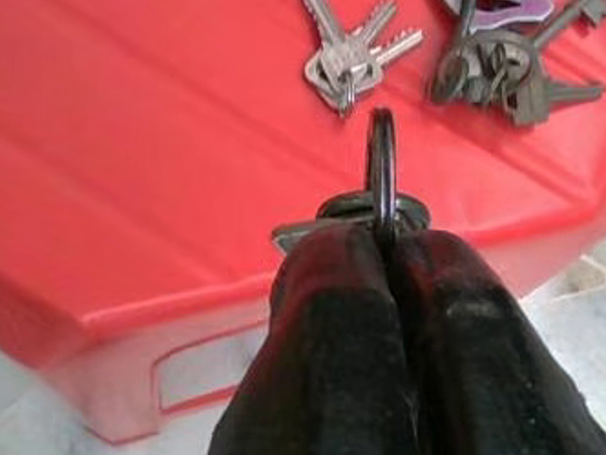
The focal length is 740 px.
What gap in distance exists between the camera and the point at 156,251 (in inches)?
9.61

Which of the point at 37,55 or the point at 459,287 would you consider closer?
the point at 459,287

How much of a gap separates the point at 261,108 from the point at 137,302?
0.079 metres

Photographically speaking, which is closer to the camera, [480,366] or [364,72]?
[480,366]

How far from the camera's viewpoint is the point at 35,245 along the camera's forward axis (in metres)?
0.241

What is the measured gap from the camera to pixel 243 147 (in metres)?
0.256

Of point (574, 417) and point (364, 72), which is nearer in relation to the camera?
point (574, 417)

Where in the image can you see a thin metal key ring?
[382, 169]

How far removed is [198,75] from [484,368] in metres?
0.216

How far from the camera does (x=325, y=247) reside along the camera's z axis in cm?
7.9

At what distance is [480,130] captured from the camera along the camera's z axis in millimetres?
266

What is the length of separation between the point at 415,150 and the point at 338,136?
1.10 inches

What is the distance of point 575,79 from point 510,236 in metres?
0.070

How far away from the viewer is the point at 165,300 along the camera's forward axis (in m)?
0.241

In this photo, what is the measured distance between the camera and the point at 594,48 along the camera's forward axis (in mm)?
281

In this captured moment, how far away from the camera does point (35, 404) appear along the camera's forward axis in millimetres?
638

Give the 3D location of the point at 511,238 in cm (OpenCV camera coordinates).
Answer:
(7.5, 0.4, 26.0)

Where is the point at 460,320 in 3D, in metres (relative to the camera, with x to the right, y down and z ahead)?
(0.014, 0.009, 0.066)
